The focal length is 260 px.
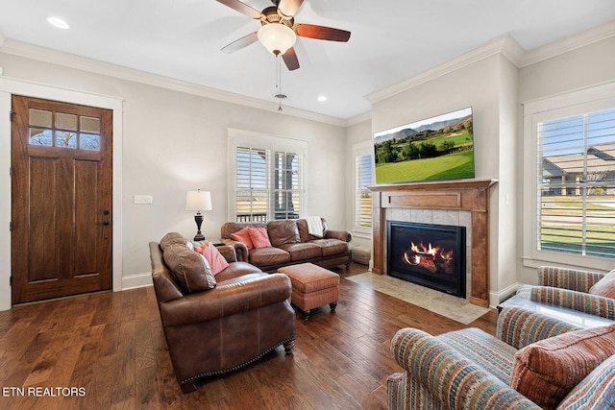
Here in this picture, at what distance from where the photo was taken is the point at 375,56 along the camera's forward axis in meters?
3.21

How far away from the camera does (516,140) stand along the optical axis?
3.25 metres

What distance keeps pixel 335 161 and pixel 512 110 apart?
3.21 metres

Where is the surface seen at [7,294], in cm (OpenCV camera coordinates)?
(-338, 101, 293)

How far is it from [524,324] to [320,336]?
1.55 metres

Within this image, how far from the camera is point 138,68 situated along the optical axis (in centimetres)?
353

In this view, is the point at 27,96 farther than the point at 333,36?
Yes

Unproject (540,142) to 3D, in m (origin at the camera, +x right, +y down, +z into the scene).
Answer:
(2.77, -0.74, 3.10)

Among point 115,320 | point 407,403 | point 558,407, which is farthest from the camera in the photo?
point 115,320

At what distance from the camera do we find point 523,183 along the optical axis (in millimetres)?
3209

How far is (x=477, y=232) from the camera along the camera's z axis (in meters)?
3.11

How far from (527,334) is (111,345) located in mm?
3036

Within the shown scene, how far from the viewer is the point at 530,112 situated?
10.3 ft

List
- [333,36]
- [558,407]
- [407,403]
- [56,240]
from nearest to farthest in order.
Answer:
[558,407], [407,403], [333,36], [56,240]

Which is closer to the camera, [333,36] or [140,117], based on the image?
[333,36]

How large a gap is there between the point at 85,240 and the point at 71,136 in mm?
1318

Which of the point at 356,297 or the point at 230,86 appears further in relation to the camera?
the point at 230,86

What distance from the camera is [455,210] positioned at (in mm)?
3342

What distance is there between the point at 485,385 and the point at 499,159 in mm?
2856

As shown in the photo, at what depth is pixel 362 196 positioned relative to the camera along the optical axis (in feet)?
18.1

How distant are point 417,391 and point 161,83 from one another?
4.53 meters

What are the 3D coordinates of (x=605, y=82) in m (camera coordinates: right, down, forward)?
(3.05, -1.26, 2.66)

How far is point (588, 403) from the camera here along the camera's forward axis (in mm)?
634
